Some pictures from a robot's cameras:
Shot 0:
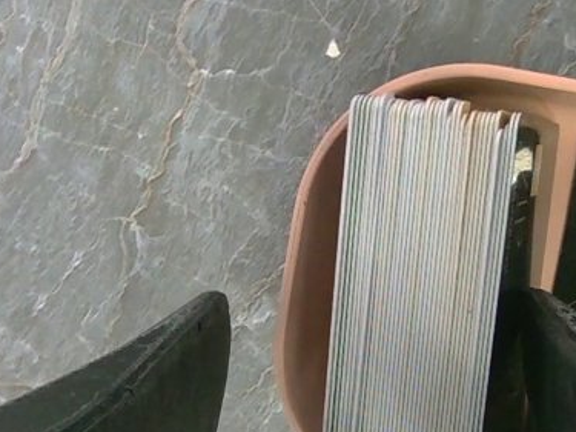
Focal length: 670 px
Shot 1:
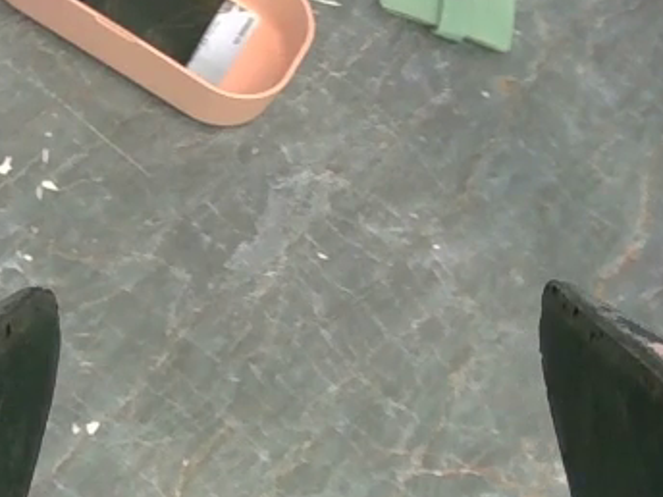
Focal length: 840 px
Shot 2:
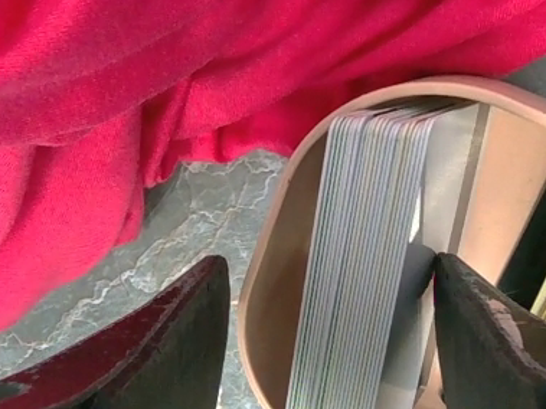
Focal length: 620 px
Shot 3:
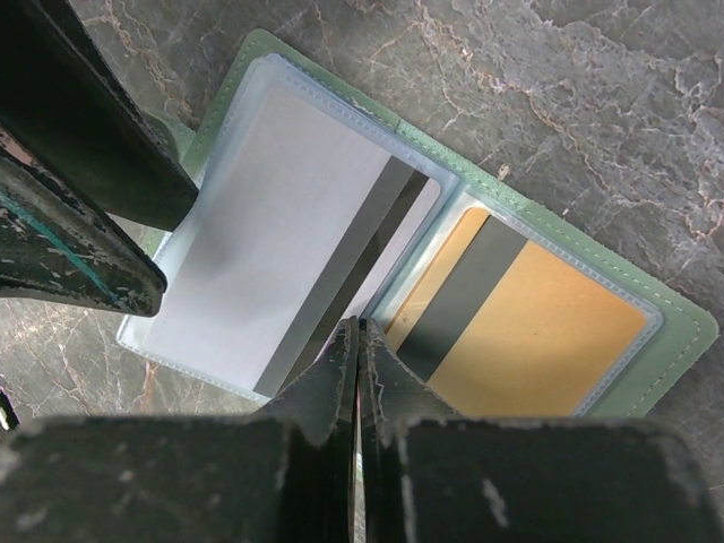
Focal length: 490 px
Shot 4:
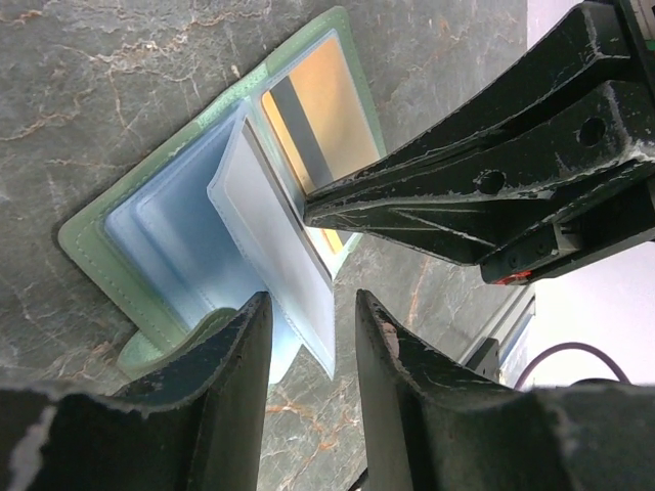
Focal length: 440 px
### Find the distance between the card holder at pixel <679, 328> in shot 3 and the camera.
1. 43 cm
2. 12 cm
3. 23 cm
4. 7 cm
2

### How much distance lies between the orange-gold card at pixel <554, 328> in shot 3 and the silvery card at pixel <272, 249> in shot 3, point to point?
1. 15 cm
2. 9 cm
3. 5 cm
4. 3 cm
2

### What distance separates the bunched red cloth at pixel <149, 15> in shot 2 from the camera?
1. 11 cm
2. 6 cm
1

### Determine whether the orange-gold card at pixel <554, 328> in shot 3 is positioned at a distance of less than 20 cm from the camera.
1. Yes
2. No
1

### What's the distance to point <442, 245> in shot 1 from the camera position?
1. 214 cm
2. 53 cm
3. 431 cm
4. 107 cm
2

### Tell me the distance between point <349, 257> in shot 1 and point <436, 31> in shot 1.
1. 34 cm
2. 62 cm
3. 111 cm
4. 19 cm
4

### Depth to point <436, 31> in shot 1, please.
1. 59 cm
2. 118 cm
1

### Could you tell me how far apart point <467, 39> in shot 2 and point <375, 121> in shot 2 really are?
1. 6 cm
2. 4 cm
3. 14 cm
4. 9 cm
2

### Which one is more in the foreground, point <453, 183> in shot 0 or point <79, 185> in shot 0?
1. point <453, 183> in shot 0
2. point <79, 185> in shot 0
1

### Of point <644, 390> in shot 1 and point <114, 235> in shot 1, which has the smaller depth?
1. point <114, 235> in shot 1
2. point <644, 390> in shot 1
2

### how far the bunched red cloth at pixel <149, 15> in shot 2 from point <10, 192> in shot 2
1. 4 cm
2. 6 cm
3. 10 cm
2

